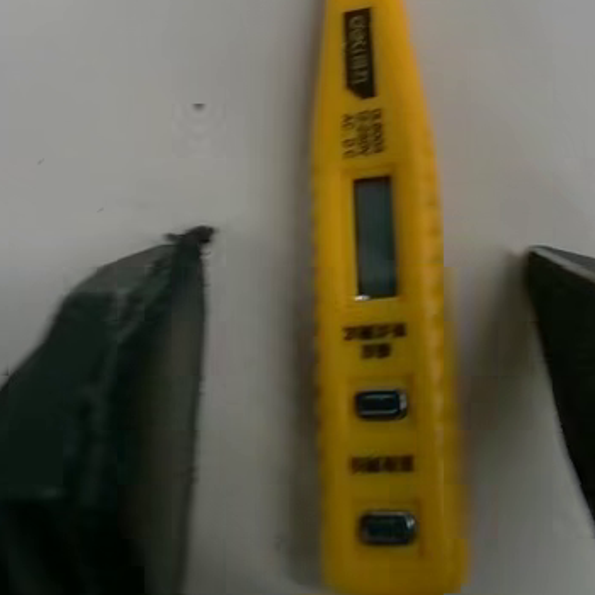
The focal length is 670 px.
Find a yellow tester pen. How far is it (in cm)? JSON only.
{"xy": [378, 257], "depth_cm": 8.7}
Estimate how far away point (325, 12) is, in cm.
9.7
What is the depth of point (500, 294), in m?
0.092
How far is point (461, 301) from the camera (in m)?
0.092
